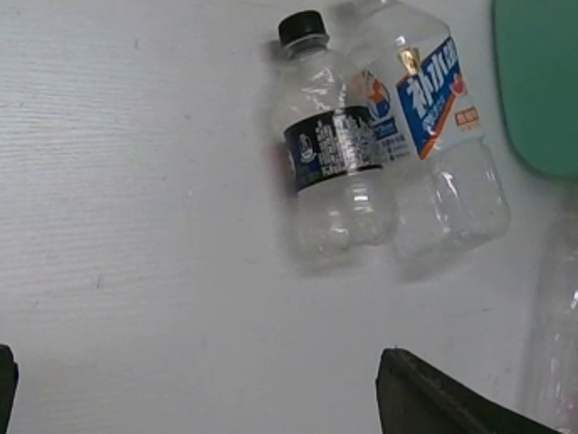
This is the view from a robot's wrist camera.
Q1. How far is point (316, 194) from me, looking through this camera in centimetres? Roughly is fine. Leave out the unit.
A1. 42

Q2. How far is point (130, 268) from me, looking through this camera in centimetres? Roughly is fine. Leave out the unit.
A2. 39

Q3. How far is point (320, 17) from me, looking through this camera in centimetres? Roughly is fine. Leave out the unit.
A3. 44

Q4. How far is point (289, 61) from me, looking through this camera in centimetres? Roughly is fine. Leave out the unit.
A4. 44

Q5. How far is point (105, 421) from me, looking through this camera in centimetres? Roughly is fine. Leave out the unit.
A5. 37

Q6. How far is point (133, 185) from me, looking through this camera in centimetres? Roughly is fine. Leave out the unit.
A6. 40

Q7. How far off is point (310, 42) from whoever took this picture in centimetres? Roughly is fine. Leave out the unit.
A7. 44

